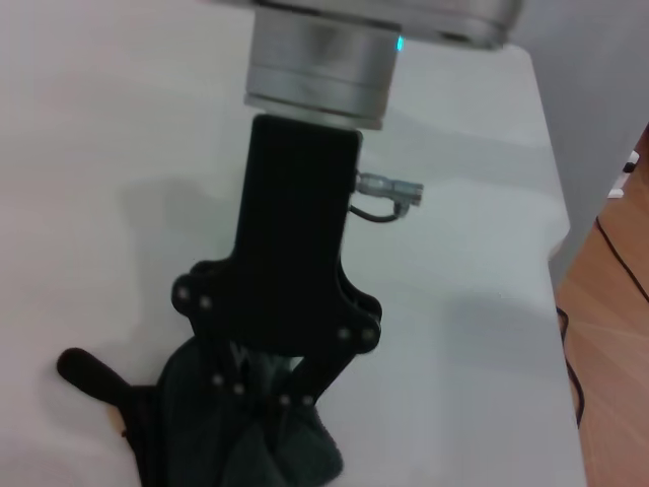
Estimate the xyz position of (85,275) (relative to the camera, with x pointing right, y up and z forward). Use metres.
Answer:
(-0.142, -0.018, 0.380)

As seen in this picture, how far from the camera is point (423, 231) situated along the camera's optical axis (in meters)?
0.47

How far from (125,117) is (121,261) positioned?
181mm

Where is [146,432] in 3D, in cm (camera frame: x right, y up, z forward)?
(-8.1, -8.9, 29.6)

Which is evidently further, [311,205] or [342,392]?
[342,392]

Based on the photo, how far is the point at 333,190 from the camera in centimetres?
22.8

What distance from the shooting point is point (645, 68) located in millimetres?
805

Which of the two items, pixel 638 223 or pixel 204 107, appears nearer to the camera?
pixel 204 107

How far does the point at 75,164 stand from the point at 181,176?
7.7 cm

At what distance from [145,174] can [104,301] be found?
13.5cm

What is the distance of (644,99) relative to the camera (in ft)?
2.72

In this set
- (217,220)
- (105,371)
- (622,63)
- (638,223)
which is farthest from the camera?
(638,223)

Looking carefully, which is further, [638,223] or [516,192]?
[638,223]

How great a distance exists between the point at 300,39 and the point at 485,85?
1.740ft

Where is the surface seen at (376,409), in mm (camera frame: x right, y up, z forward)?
(32, -89, 338)

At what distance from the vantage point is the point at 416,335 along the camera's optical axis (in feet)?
1.26

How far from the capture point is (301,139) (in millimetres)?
223

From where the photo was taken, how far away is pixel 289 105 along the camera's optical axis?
223 millimetres

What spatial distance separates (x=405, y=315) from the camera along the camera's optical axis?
0.40 metres

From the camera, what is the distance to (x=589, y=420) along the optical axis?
1384 millimetres

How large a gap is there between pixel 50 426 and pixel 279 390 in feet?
0.40

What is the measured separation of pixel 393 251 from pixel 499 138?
22.7cm

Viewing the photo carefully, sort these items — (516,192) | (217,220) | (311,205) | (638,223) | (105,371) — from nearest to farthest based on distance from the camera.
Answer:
1. (311,205)
2. (105,371)
3. (217,220)
4. (516,192)
5. (638,223)
